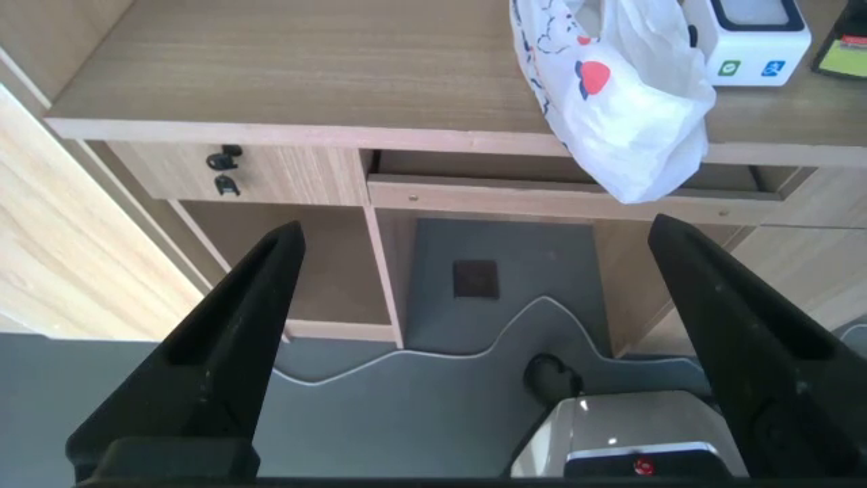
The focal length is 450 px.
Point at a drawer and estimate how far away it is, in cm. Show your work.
Position in the image: (285, 174)
Opposite edges: (131, 169), (365, 177)
Apparent size = √((365 - 131)² + (177 - 169)²) = 234 px
Actual size ≈ 26.8 cm
Distance = focal length · actual size / apparent size = 450 · 26.8 / 234 = 51.5 cm
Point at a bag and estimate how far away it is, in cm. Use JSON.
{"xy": [612, 69], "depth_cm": 31.5}
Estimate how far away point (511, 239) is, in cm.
112.6
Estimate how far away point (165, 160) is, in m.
0.49
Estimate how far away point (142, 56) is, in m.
0.48
